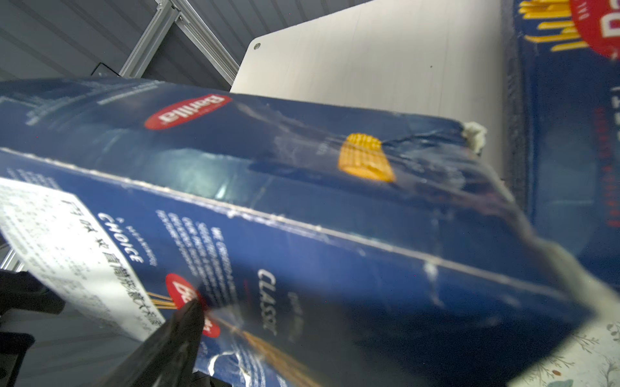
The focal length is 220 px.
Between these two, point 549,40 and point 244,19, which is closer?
point 549,40

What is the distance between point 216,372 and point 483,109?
0.759 feet

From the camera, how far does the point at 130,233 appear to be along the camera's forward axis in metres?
0.069

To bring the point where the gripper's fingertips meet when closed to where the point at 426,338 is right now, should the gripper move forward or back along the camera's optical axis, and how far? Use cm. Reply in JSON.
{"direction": "back", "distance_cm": 4.6}

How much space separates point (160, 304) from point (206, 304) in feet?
0.099

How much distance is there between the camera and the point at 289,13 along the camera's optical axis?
0.493 m

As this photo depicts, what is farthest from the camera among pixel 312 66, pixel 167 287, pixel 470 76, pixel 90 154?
pixel 312 66

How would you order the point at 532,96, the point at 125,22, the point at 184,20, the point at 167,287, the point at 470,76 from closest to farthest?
the point at 167,287 → the point at 532,96 → the point at 470,76 → the point at 125,22 → the point at 184,20

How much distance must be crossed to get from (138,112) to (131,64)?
0.590m

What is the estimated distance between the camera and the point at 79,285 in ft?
0.336

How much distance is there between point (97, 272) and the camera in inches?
3.59

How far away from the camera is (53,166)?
6.2 centimetres

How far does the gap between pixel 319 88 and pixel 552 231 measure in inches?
8.04

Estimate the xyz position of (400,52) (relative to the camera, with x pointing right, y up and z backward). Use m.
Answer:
(0.095, 0.120, -0.203)

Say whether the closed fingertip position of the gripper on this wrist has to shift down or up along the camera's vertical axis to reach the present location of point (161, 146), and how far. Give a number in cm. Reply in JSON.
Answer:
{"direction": "up", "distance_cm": 6.1}

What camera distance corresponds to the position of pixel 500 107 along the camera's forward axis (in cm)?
14.9

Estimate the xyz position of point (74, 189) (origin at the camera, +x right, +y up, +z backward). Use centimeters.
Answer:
(-6.7, 0.0, -6.5)

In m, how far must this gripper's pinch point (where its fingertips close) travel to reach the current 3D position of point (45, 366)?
0.751

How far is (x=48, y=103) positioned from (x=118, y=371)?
84mm

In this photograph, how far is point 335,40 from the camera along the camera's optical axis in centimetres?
24.9

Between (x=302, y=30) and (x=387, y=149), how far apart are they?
0.950 feet

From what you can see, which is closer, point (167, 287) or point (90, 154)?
point (90, 154)

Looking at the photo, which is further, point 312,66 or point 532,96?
point 312,66

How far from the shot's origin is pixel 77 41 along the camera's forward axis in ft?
1.422

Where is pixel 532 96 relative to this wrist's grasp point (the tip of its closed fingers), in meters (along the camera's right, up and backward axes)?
(0.124, 0.096, -0.019)

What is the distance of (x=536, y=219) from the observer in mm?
97

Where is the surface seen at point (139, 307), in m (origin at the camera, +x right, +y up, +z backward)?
(-0.073, -0.051, -0.100)
